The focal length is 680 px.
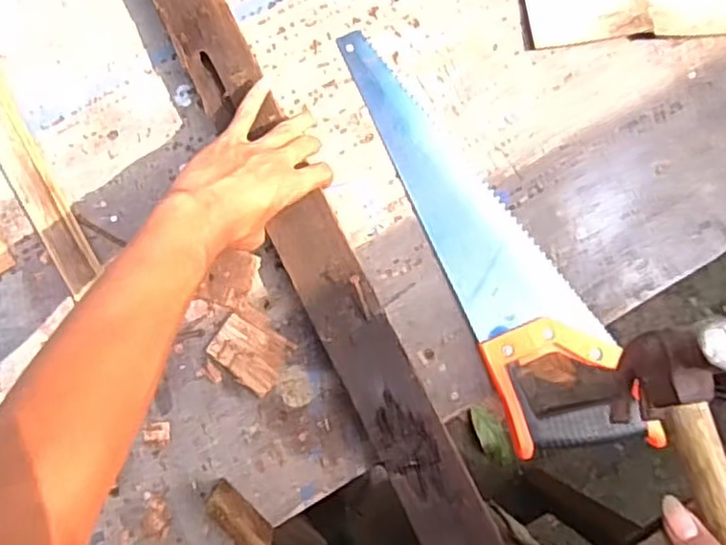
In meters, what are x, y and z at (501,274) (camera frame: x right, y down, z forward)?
(0.121, -0.002, 0.637)

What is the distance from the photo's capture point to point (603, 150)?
659mm

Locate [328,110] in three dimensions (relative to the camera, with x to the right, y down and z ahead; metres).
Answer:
(-0.033, -0.153, 0.631)

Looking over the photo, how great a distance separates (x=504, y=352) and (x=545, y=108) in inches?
9.04

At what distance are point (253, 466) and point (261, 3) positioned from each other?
0.425 m

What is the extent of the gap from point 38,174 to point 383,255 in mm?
322

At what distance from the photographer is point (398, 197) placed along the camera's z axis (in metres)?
0.634

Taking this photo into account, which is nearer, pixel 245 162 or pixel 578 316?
pixel 245 162

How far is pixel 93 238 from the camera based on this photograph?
59.6cm

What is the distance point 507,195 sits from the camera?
25.39 inches

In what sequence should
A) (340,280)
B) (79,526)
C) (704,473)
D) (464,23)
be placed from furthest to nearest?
(464,23), (340,280), (704,473), (79,526)

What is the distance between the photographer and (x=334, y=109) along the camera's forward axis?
63.2 cm

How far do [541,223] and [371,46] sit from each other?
22.8 cm

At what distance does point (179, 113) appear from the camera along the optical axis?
0.617 m

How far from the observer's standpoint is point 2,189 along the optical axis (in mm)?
593

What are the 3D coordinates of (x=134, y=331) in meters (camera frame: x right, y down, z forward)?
(-0.124, 0.031, 0.365)

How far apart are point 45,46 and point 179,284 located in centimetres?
35.4

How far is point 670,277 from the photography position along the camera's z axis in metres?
0.658

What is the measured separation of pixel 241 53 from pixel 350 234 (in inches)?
7.47

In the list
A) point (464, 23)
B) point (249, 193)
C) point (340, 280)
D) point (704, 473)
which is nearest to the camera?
point (704, 473)

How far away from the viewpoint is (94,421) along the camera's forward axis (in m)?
0.315

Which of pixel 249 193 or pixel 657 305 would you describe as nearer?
pixel 249 193

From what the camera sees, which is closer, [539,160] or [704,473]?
[704,473]
